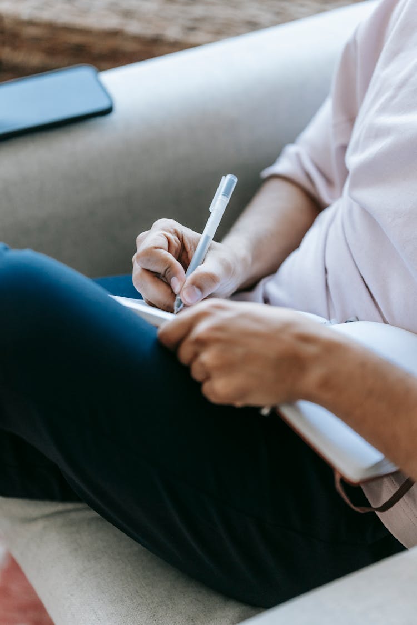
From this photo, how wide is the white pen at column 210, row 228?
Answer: 0.009 metres
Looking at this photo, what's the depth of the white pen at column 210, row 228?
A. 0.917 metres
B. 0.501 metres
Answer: A
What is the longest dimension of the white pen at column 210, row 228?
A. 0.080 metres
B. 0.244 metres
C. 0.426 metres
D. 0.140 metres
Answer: D
